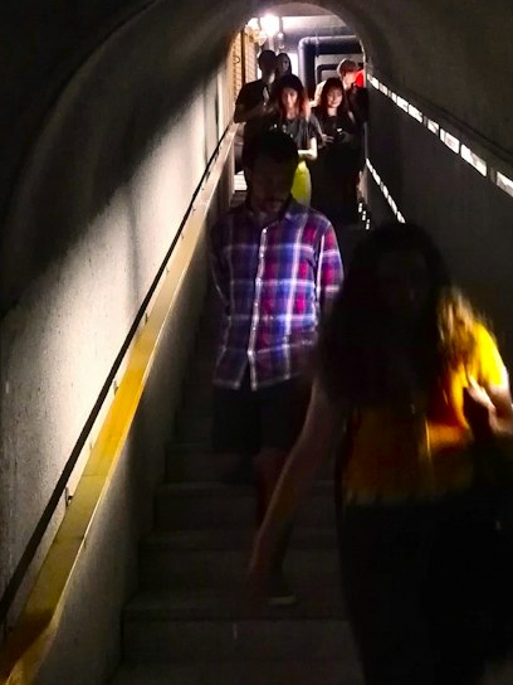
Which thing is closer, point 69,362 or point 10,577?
point 10,577

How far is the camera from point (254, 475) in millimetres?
3952

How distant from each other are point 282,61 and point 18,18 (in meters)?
6.03

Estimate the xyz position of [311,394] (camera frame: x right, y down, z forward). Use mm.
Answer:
(143, 136, 2680)

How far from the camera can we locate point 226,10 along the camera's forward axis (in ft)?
16.9

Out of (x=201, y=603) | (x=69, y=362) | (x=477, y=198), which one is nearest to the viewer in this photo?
(x=69, y=362)

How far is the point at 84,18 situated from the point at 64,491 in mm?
1396

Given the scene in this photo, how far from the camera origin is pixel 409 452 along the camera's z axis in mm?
2532

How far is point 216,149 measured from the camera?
25.9 ft

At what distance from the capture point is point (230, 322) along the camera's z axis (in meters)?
3.81

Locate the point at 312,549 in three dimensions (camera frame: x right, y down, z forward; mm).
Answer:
(227, 839, 4170)

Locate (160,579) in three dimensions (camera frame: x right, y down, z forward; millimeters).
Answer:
(-400, 986, 4275)

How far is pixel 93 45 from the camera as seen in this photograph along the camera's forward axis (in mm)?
2401

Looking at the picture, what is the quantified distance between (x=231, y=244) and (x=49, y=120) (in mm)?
1445

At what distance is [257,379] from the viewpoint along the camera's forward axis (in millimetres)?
3795

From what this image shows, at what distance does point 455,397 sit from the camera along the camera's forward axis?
260cm

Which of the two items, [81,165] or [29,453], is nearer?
[29,453]

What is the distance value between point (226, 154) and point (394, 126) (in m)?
1.44

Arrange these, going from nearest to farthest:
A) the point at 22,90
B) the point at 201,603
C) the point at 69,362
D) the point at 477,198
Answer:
the point at 22,90 → the point at 69,362 → the point at 201,603 → the point at 477,198

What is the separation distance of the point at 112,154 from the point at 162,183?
5.18ft

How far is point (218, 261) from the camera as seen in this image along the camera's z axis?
12.6ft

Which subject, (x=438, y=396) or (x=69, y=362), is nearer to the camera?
(x=438, y=396)

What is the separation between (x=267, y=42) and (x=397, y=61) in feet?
17.5
